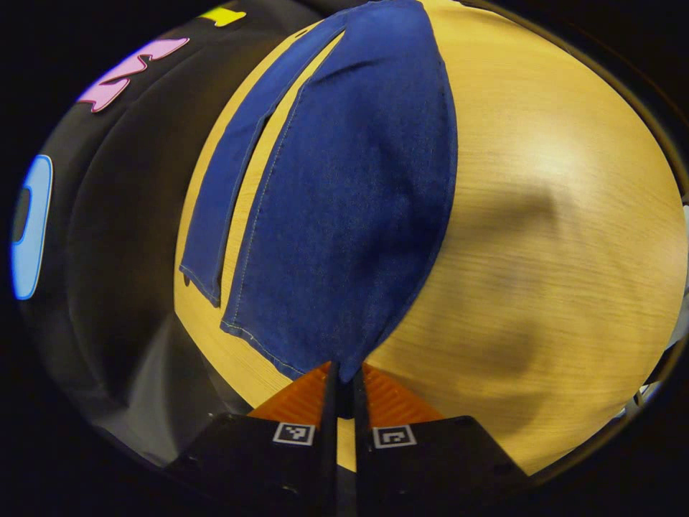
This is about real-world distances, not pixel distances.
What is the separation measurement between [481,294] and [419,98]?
0.14m

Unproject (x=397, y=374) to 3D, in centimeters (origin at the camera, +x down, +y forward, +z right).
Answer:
(7.5, 11.4, 2.9)

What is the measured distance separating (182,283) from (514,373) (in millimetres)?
538

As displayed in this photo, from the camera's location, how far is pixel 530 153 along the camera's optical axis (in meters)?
0.07

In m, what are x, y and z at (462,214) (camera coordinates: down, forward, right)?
(-0.024, 0.099, 0.056)

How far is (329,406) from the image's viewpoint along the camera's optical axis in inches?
3.11

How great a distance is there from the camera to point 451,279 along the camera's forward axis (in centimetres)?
10.2

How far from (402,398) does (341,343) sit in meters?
0.06

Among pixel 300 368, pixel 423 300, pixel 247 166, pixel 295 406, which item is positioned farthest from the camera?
pixel 247 166

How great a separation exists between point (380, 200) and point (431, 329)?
8.3cm

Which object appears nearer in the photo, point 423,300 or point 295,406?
point 295,406

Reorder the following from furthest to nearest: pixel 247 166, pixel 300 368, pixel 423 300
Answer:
pixel 247 166 → pixel 300 368 → pixel 423 300

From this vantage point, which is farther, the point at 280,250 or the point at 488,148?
the point at 280,250

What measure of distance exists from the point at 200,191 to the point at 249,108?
0.19 meters

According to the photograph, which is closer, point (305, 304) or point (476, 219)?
point (476, 219)

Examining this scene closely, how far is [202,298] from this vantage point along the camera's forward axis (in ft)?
1.04

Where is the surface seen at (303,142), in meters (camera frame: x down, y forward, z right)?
(-0.111, 0.173, -0.036)

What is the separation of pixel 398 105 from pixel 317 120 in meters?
0.08

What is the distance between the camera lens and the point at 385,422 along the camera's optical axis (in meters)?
0.07

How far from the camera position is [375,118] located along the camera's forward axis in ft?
0.42

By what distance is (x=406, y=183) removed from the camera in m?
0.12

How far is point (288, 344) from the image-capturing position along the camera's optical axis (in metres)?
0.17

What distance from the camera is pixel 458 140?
0.10m
